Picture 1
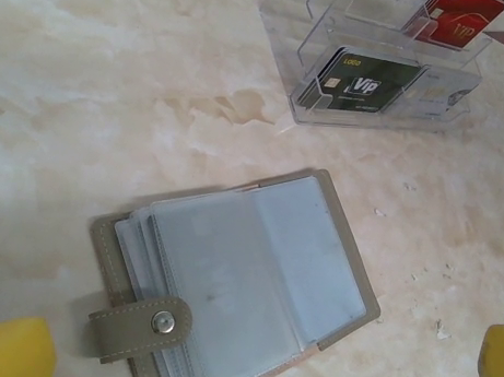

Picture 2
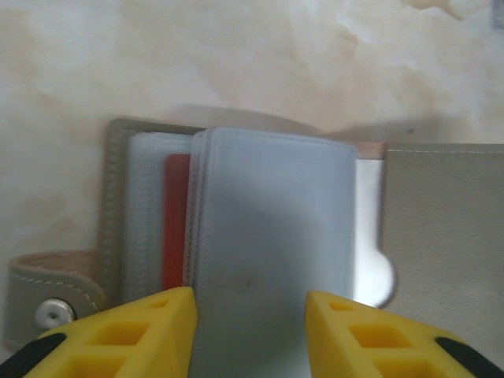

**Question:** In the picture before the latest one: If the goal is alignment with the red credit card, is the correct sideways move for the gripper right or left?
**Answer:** right

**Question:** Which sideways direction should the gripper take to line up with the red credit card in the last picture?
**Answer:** left

